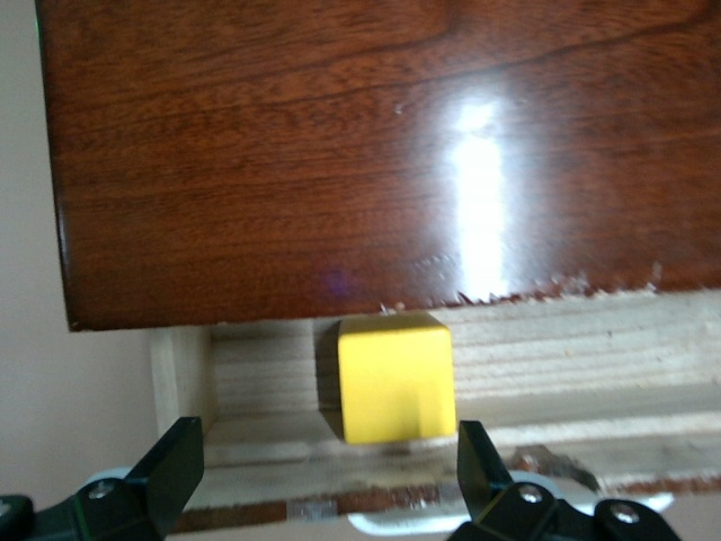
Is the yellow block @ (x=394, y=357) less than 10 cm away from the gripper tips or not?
yes
